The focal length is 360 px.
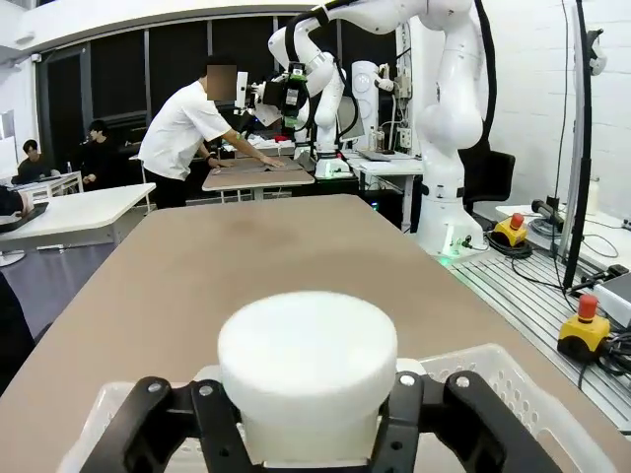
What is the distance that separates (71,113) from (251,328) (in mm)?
5186

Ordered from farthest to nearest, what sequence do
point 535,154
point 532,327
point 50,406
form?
point 535,154 > point 532,327 > point 50,406

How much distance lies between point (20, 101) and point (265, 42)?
3541 millimetres

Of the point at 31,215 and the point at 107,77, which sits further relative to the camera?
the point at 107,77

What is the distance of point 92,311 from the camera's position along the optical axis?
0.428 metres

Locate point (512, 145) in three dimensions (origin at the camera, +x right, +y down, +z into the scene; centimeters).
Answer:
(189.3, -93.3, 294.2)

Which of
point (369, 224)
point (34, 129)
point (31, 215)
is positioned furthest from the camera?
point (34, 129)

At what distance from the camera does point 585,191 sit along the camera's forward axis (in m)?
0.544

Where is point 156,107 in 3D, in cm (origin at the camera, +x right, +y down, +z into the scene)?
(-198.0, -171.3, 399.3)

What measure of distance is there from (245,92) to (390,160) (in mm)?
1753

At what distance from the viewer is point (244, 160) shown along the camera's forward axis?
2679mm

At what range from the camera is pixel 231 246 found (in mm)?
655

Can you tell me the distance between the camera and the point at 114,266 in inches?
22.59

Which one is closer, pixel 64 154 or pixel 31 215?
pixel 31 215

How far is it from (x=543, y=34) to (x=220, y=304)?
3.249 m

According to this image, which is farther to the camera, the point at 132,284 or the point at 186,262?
the point at 186,262

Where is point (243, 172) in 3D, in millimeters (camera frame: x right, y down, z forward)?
(-432, -435, 2147)

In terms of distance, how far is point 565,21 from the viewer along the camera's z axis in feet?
6.197

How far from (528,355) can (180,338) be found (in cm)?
38.8

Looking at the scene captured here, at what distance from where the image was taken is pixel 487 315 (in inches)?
15.93

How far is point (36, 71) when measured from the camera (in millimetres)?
3432

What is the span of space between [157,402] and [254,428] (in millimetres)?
34

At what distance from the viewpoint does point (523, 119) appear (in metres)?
2.733
